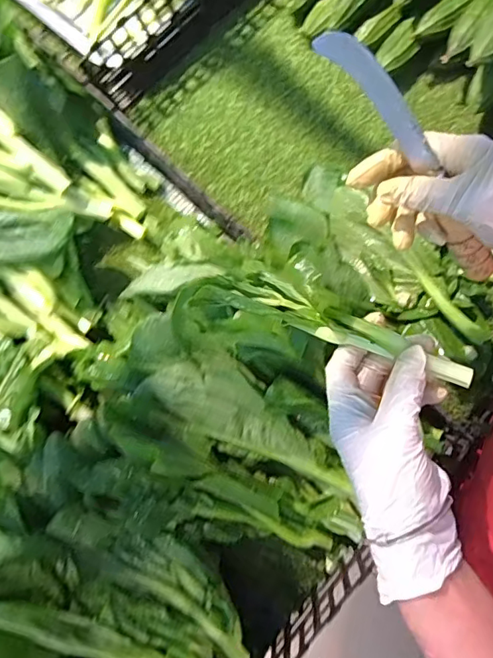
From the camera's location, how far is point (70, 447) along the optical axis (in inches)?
21.76

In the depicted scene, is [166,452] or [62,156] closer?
[166,452]

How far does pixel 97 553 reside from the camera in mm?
507

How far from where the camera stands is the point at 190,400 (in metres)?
0.480

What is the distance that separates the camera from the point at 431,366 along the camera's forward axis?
1.051 ft

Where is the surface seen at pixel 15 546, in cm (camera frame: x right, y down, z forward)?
(-17.2, 16.2, 45.1)

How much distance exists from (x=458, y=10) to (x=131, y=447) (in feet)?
1.986

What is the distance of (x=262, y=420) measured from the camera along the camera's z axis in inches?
19.43

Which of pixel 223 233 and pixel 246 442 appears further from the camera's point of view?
pixel 223 233

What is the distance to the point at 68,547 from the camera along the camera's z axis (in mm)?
492

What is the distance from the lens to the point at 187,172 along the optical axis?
660mm

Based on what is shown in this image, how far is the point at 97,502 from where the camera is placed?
511mm

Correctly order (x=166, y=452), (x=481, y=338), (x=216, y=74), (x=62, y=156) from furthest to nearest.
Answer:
(x=216, y=74)
(x=62, y=156)
(x=481, y=338)
(x=166, y=452)

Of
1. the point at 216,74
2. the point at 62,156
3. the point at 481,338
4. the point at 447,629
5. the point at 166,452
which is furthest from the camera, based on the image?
the point at 216,74

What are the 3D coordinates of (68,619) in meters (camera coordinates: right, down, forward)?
(-0.136, 0.228, 0.471)

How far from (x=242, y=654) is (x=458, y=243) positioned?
0.454 m

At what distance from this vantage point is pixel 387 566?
0.302m

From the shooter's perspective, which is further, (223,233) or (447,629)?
(223,233)

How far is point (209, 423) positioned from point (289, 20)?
0.559m

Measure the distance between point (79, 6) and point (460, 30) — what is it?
0.553 m

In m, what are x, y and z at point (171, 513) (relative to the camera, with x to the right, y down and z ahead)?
(-0.064, 0.168, 0.521)

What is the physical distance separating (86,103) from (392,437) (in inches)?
20.10

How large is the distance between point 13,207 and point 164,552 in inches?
14.73
